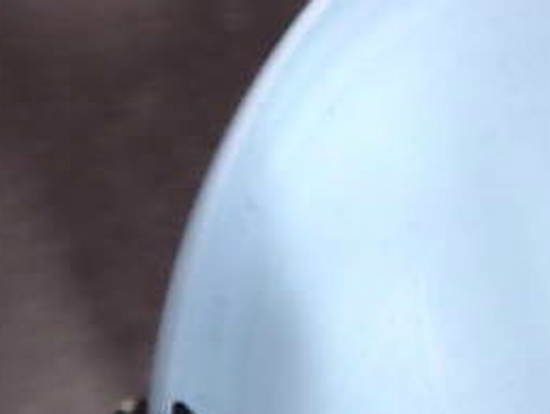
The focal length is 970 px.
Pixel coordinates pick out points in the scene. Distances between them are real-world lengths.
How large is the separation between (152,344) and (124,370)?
1.1cm

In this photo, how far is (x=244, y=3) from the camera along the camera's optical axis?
303mm

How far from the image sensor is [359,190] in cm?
16.5

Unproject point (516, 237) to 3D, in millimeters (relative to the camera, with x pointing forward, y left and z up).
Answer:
(181, -43, -6)

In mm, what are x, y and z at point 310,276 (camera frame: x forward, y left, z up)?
(161, -6, -11)

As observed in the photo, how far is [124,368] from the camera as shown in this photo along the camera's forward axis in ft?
0.871

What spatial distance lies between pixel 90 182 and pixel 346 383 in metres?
0.135

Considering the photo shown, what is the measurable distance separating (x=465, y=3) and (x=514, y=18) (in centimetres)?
1.1

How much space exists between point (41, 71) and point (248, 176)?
5.95 inches

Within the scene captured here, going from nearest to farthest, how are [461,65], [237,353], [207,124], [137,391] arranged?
[237,353] < [461,65] < [137,391] < [207,124]

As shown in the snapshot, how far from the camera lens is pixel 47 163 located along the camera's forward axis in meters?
0.276

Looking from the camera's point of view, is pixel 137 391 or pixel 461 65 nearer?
pixel 461 65

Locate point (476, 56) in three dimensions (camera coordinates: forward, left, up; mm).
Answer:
(176, -35, 26)

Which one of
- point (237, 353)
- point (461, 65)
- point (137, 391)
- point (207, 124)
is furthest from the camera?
point (207, 124)

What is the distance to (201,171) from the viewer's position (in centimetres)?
28.5

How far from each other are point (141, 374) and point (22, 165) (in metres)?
0.070

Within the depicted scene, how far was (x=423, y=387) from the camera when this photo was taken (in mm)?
172

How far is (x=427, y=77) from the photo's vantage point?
171mm

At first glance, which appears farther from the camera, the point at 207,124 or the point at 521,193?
the point at 207,124

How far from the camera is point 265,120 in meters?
0.153

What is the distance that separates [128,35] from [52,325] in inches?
3.60

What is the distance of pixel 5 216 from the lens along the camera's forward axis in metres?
0.270

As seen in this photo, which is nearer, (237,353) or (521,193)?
(237,353)
